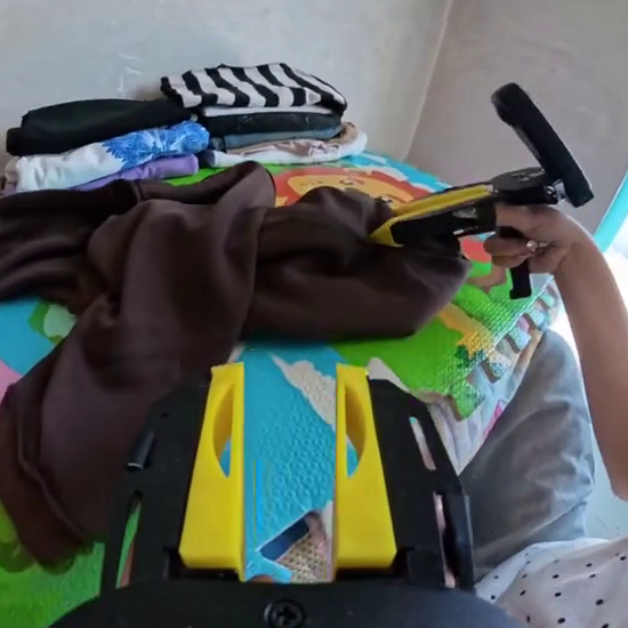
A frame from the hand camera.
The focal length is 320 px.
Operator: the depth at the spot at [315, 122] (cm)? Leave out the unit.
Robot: 78.6
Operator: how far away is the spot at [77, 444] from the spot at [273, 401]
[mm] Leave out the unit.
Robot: 158
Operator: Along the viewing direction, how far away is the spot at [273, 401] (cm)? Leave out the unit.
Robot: 25.8
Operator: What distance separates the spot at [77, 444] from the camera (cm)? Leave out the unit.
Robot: 17.4
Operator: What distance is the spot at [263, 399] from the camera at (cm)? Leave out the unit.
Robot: 25.9
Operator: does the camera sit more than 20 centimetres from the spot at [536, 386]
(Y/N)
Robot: Y.
